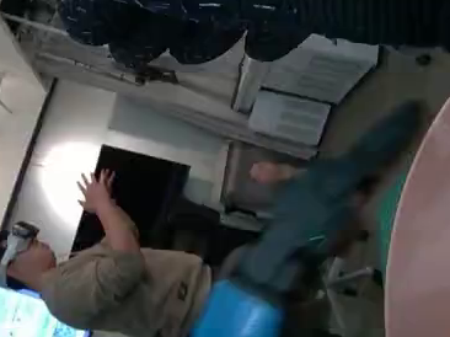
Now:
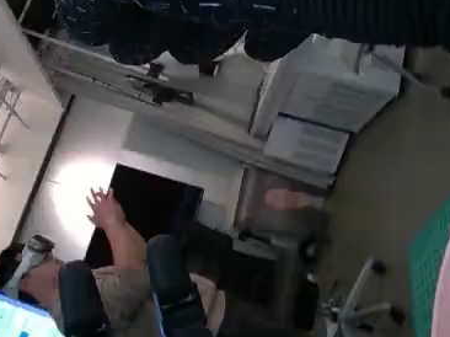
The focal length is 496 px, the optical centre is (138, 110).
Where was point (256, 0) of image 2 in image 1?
on the gripper
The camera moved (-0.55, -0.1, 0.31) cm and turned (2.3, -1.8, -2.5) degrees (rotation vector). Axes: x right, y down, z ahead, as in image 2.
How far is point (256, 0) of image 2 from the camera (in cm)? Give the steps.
Match in image 1: it moves with the camera, so can't triangulate
Depth ≈ 8.1 cm
